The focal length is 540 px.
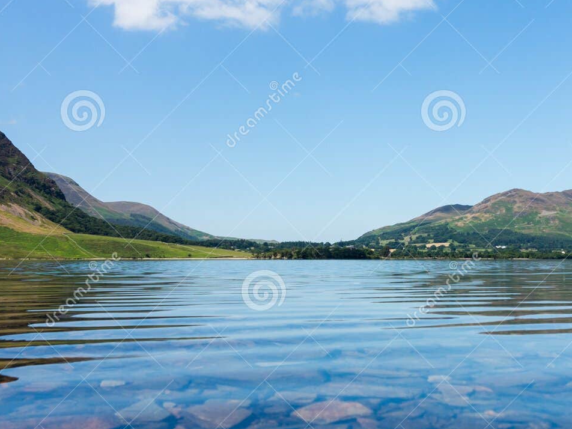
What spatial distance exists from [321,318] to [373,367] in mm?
13892

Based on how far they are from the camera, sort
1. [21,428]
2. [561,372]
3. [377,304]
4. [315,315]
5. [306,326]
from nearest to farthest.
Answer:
[21,428] < [561,372] < [306,326] < [315,315] < [377,304]

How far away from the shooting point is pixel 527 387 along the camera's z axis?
13949mm

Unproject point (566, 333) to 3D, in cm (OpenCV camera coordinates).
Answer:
(1245, 530, 2272)

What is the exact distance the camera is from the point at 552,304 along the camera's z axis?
116ft

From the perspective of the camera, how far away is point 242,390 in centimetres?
1473

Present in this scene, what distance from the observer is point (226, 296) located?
1940 inches

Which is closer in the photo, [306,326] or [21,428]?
[21,428]

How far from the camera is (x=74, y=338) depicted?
2391cm

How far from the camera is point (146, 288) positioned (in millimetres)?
58864

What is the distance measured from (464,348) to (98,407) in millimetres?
12914

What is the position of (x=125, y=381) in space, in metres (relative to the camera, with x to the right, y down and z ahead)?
(-4.43, 4.72, 15.92)

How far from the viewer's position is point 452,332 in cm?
2402

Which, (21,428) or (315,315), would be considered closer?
(21,428)

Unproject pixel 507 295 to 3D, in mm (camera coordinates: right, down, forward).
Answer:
(18344, 6804, 43042)

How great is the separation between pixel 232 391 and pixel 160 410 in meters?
2.26

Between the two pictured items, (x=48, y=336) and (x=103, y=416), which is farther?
(x=48, y=336)

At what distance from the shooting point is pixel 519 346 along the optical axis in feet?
65.3

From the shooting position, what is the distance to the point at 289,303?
136 ft

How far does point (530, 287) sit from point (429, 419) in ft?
155

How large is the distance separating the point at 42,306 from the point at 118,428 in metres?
28.6

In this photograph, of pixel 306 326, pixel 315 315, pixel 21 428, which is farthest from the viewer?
pixel 315 315

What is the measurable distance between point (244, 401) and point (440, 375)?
596cm
